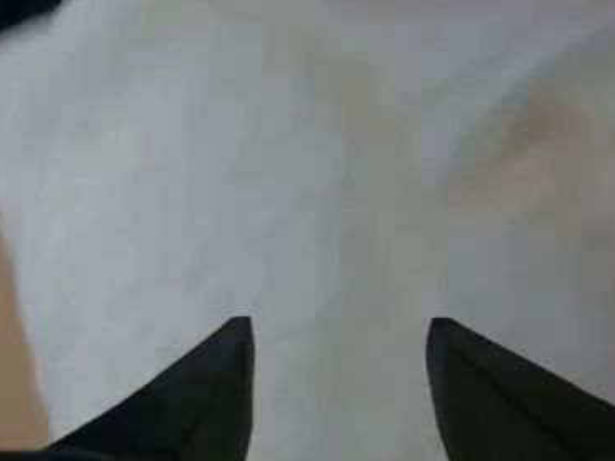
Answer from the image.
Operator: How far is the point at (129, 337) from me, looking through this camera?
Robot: 25.8 centimetres
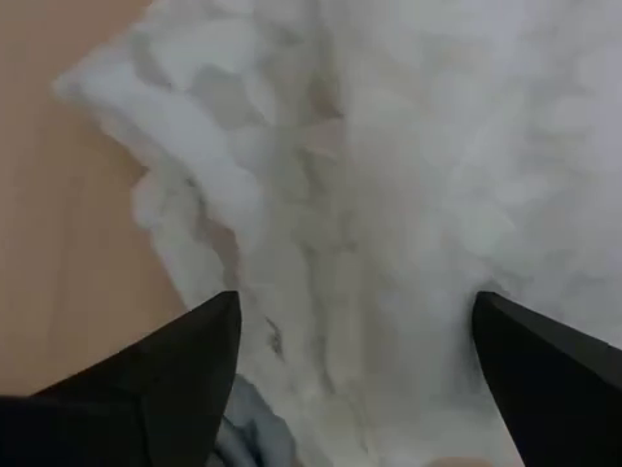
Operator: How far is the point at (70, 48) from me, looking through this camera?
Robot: 12.9 centimetres
